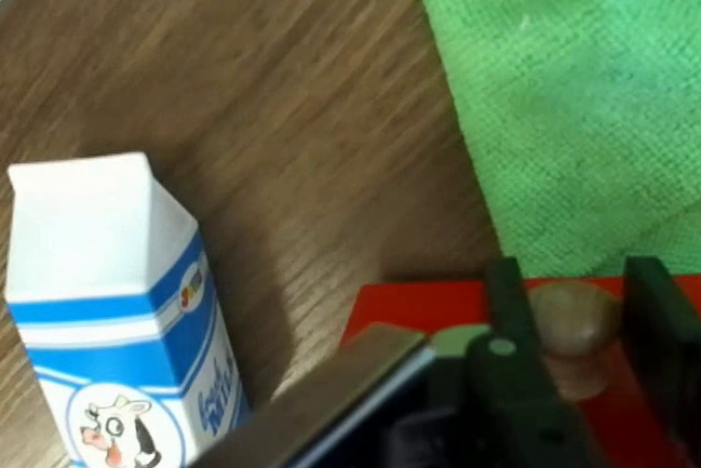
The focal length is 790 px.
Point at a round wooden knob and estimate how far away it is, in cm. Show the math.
Position in the image: (576, 310)
Edge pixels: (569, 279), (598, 393)
Size in the image = √((598 - 569)² + (393 - 279)²) = 118 px
Actual size ≈ 2.6 cm
Depth = focal length × actual size / size in the image = 790 × 2.6 / 118 = 17.4 cm
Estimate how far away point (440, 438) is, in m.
0.125
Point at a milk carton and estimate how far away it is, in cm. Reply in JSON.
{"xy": [110, 283], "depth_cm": 20.2}
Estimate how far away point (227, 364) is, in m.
0.245
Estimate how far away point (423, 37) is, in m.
0.203
